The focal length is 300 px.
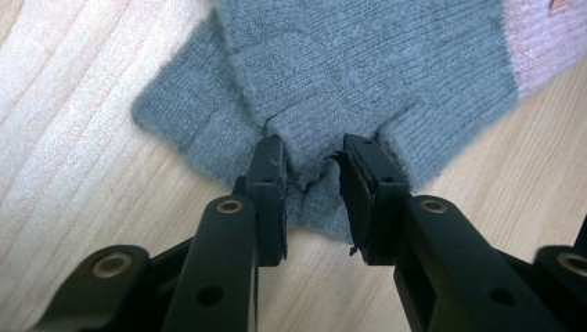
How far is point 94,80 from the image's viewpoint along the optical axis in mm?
103

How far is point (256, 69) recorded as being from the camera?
4.07 inches

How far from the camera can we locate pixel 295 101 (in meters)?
0.102

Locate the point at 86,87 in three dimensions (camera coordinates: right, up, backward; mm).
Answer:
(-71, 27, -102)

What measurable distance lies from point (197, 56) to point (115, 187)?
0.055 meters

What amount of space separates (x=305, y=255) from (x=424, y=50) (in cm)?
9.6

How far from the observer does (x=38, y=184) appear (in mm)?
97

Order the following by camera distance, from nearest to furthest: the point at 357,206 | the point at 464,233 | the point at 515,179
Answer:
the point at 464,233
the point at 357,206
the point at 515,179

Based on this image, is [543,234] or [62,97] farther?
[543,234]

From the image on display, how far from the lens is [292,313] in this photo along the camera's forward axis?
0.114 metres

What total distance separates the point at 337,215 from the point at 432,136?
52 mm

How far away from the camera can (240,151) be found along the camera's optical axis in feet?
0.325

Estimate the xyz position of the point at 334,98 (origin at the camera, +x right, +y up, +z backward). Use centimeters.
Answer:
(1.4, 2.4, -10.7)

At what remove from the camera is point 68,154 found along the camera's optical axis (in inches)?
3.94

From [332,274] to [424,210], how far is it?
59 millimetres

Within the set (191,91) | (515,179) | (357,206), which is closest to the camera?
(357,206)

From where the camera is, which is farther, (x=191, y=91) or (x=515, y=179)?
(x=515, y=179)

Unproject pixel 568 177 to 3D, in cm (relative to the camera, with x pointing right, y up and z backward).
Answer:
(13.8, -0.6, -15.0)

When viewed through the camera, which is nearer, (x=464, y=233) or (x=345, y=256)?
(x=464, y=233)

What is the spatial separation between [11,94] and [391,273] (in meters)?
0.151

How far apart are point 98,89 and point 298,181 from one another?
76 millimetres

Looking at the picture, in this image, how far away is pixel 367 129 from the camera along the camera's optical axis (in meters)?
0.112

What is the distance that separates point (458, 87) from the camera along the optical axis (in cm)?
12.6
